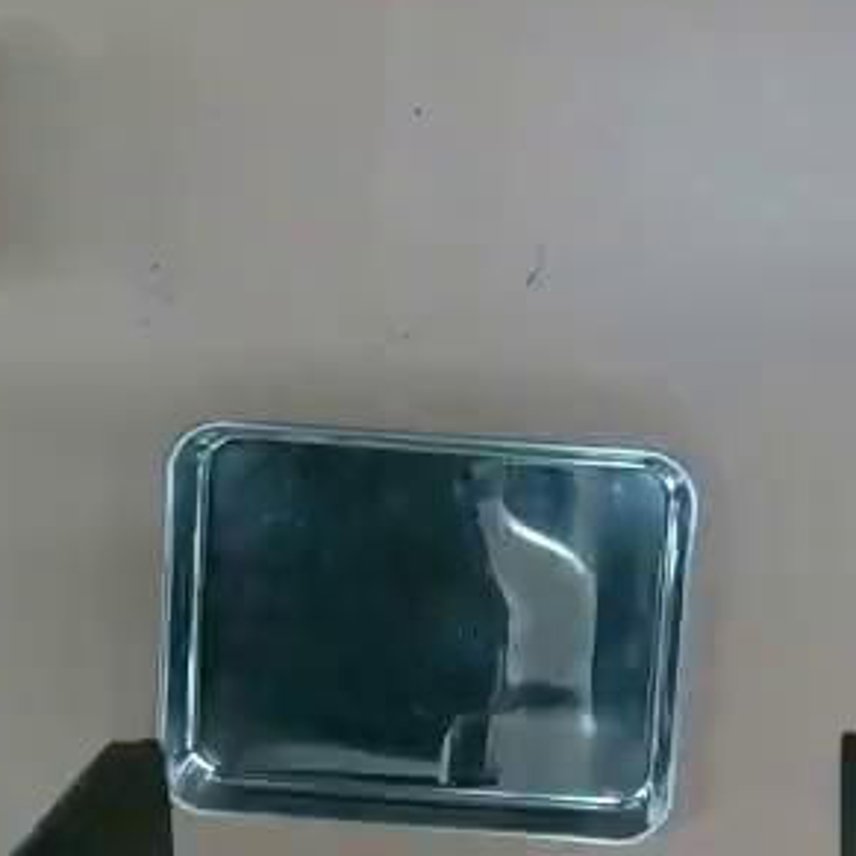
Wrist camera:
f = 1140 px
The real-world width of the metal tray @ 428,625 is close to 26 centimetres.
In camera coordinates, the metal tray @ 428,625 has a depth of 58 centimetres.
